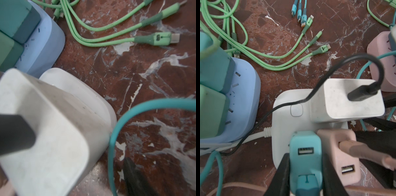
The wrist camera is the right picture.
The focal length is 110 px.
### Depth of the white socket at <282, 122> from the viewer? Roughly is fine. Don't use digits.
Thirteen centimetres.

### depth of the teal plug at <305, 144>
Roughly is fine. Don't use digits.
Nine centimetres.

### The spot at pixel <240, 63> and the spot at pixel <238, 55>: which one is nearer to the camera?
The spot at pixel <240, 63>.

### What's the range from the camera to the spot at pixel <236, 158>? Roughly is fine. Don't use digits.
Fifteen centimetres.

### please estimate depth for the spot at pixel <228, 126>
Roughly is fine. Don't use digits.
Thirteen centimetres.

### Estimate, in the real 3D scene, the distance from the white socket at <282, 122> to the teal plug at <305, 144>. Roughly is fine. Don't use digits.
Six centimetres.

### Estimate the camera's range to the spot at pixel <374, 34>. Roughly is fine. Don't use digits.
Twenty-one centimetres.

